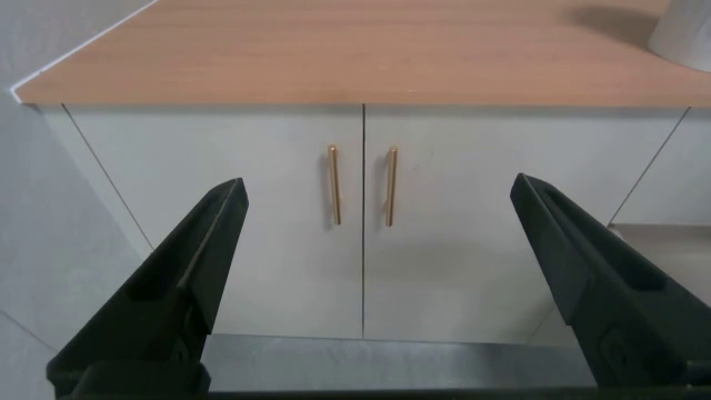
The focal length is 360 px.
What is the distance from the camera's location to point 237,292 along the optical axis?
2.347 feet

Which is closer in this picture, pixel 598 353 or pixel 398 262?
pixel 598 353

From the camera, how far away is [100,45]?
1.497 ft

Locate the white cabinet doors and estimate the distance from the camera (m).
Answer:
(478, 222), 0.522 m

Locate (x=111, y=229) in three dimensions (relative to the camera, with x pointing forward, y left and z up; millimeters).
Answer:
(590, 397, -41)

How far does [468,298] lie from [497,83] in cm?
41.7

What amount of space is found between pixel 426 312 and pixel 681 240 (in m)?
0.428

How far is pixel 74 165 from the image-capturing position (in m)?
0.486

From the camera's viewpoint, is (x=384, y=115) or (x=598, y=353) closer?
(x=598, y=353)

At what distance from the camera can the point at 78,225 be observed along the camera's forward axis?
519 mm

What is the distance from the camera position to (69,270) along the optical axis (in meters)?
0.512

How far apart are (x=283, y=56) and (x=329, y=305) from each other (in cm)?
48.2

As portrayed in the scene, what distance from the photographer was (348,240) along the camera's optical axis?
0.569m

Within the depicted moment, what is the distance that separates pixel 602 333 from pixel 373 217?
436mm

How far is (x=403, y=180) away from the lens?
0.469m

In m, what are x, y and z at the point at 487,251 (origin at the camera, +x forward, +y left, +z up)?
(0.566, -0.207, -0.073)

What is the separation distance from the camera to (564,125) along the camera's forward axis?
1.333 feet

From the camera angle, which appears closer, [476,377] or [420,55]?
[420,55]
